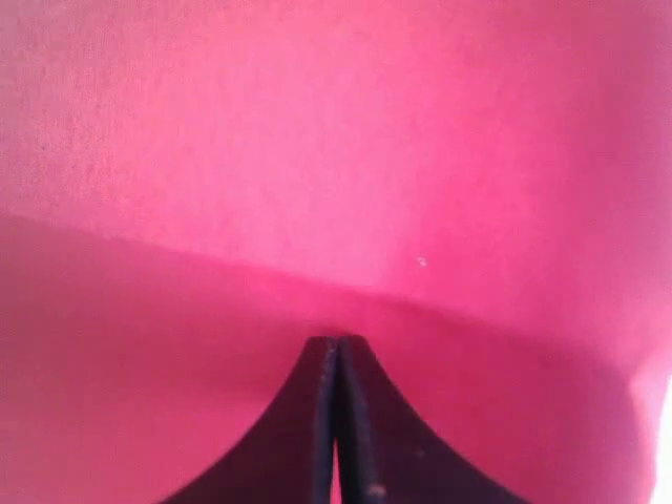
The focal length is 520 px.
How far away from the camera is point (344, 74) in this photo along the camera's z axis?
0.354 feet

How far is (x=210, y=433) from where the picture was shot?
0.412 feet

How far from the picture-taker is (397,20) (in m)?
0.105

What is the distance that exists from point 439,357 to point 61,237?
91 millimetres

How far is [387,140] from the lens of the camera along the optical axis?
0.109 meters

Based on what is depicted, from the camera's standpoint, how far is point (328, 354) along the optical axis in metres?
0.104

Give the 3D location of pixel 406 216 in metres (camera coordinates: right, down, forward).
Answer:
(0.016, -0.003, 0.111)

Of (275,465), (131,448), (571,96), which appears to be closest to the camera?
(275,465)

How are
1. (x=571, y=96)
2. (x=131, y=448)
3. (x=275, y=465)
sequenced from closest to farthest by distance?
(x=275, y=465), (x=571, y=96), (x=131, y=448)

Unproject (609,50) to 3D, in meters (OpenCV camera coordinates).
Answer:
(0.053, -0.035, 0.100)

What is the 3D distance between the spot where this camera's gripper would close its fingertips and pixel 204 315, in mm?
35

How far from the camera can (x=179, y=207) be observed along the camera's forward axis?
117 mm

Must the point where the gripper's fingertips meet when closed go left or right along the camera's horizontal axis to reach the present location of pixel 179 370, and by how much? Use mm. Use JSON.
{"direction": "left", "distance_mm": 38}

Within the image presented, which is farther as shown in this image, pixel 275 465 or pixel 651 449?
pixel 651 449

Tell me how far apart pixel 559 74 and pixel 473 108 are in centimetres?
1.7

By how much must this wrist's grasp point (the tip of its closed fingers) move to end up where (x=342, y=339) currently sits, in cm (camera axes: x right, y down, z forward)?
(0.0, -1.0, -0.6)

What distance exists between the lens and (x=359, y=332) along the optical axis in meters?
0.117

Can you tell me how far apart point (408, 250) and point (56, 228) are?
81 mm

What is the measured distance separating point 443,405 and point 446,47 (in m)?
0.077

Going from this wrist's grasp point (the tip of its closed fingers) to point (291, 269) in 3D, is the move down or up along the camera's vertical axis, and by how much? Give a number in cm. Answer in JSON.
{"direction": "up", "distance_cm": 2.5}

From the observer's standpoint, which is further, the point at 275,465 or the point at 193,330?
the point at 193,330

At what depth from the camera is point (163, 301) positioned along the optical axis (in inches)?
4.77

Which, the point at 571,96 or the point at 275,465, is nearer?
the point at 275,465

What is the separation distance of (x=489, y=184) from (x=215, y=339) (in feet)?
0.233

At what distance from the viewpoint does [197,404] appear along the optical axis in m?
0.125

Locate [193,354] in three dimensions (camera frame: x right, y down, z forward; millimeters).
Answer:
(-33, 29, 123)

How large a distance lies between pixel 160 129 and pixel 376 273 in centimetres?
5.7
